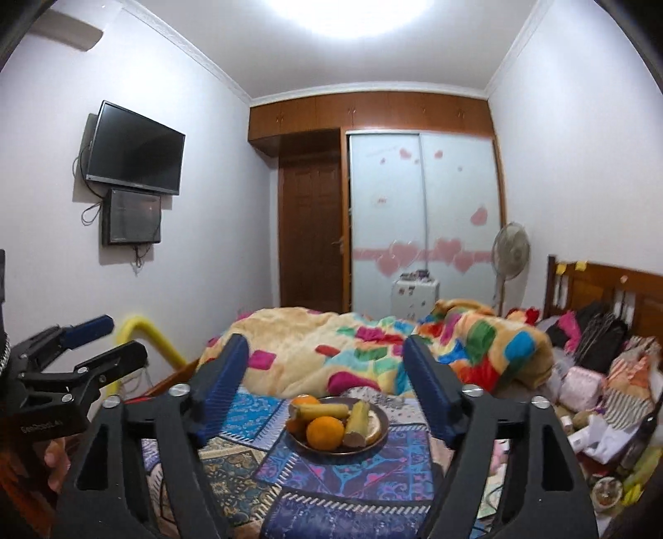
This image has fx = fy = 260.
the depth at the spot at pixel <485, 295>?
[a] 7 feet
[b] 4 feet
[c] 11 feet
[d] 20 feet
a
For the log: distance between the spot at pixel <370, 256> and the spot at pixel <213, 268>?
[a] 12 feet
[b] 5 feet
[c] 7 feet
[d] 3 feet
b
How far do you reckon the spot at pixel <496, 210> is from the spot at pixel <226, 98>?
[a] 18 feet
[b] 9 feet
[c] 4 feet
b
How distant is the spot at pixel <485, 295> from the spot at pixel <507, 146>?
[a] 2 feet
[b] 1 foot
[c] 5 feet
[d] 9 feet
c
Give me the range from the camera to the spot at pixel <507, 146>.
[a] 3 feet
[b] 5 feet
b
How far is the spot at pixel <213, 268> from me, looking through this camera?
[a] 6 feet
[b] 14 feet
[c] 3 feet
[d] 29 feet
a
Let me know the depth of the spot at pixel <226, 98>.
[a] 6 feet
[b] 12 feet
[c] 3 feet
a
